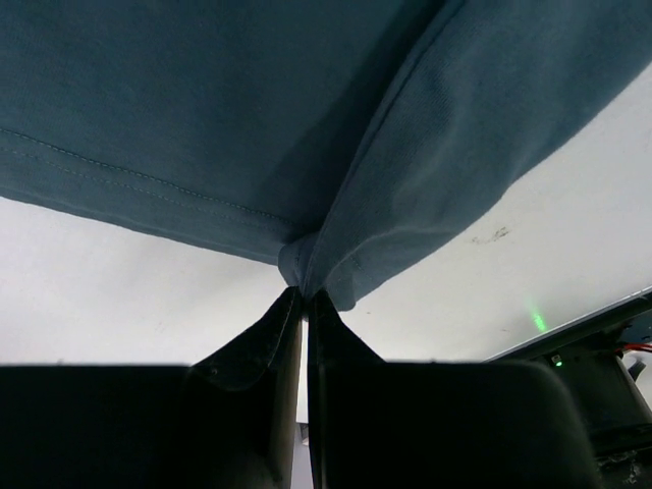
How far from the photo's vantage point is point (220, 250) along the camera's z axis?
16.7cm

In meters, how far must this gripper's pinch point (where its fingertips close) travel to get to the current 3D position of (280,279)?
0.04

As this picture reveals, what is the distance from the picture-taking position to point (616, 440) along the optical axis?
253 mm

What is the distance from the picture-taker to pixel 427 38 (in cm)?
10.3

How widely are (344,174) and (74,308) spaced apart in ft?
0.49

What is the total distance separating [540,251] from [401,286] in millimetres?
71

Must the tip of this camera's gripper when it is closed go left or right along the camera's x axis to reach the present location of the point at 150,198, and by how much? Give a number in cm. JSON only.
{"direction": "left", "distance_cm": 5.4}

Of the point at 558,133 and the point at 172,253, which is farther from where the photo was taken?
the point at 172,253

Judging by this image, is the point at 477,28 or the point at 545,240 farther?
the point at 545,240

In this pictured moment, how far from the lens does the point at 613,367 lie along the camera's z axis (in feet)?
0.94

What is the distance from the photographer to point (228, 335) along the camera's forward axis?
23.2 centimetres

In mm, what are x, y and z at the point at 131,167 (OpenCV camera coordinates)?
(-62, -27, 129)

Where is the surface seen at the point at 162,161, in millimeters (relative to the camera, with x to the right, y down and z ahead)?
(-51, -29, 128)

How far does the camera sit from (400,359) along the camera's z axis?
29.1 centimetres

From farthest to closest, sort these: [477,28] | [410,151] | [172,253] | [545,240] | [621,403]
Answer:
[621,403]
[545,240]
[172,253]
[410,151]
[477,28]

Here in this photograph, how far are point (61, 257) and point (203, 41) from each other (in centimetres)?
11.2

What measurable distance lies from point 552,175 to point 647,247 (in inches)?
3.90

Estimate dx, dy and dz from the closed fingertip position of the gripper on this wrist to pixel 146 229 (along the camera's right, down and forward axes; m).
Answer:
(-0.061, -0.025, 0.002)

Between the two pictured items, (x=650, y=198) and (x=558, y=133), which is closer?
(x=558, y=133)

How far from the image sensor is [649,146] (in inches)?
5.83

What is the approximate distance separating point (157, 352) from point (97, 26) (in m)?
0.19

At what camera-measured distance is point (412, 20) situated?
101 millimetres

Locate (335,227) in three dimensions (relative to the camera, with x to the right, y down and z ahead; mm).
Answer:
(5, -8, 140)

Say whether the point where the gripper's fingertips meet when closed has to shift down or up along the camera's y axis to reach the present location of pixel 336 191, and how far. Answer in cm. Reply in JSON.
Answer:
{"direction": "up", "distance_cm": 3.9}

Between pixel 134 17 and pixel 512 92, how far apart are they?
0.10 meters

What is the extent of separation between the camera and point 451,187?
5.51 inches

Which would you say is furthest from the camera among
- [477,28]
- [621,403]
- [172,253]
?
[621,403]
